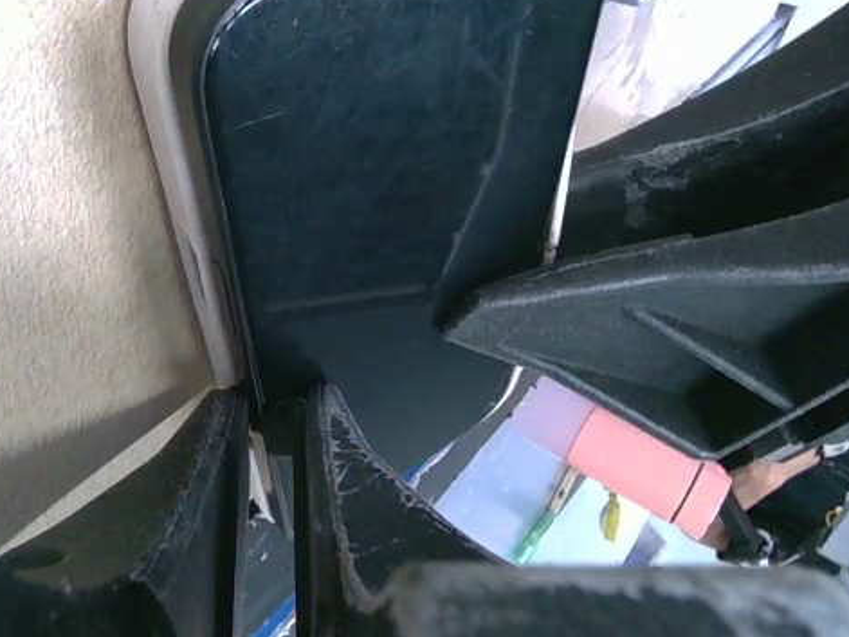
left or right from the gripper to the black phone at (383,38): Right
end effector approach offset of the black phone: 10 mm
